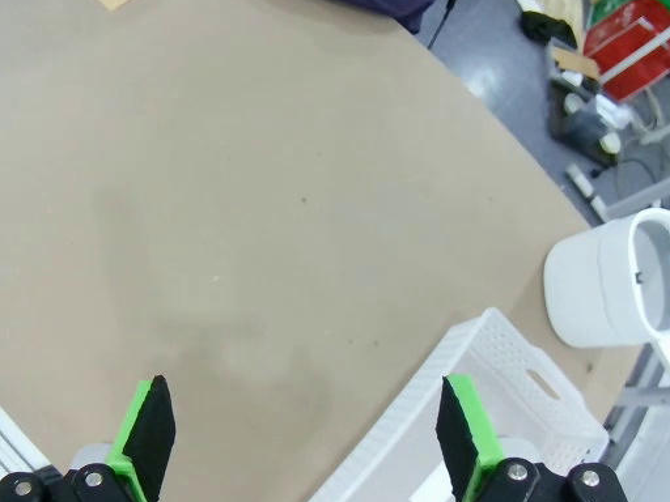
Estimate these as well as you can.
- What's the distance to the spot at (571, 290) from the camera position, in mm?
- 459 mm
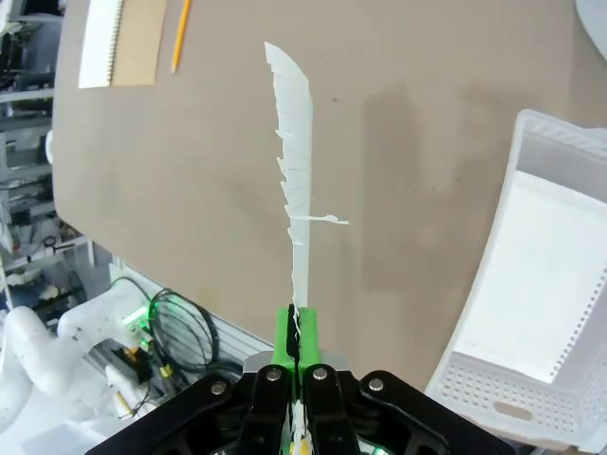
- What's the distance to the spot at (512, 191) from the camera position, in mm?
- 289 mm
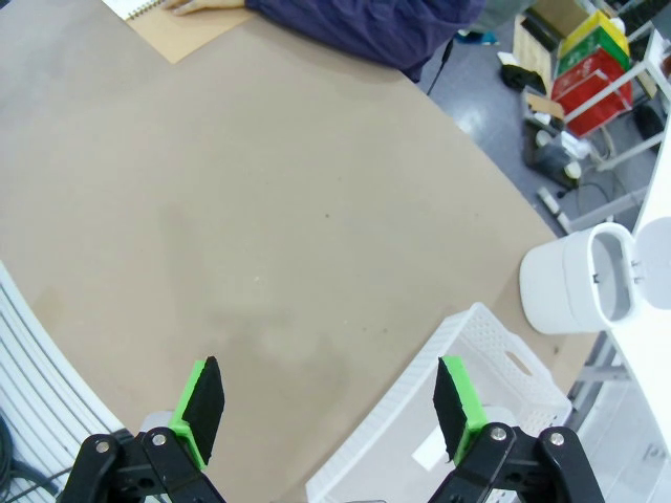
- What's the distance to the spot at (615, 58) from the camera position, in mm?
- 1463 mm
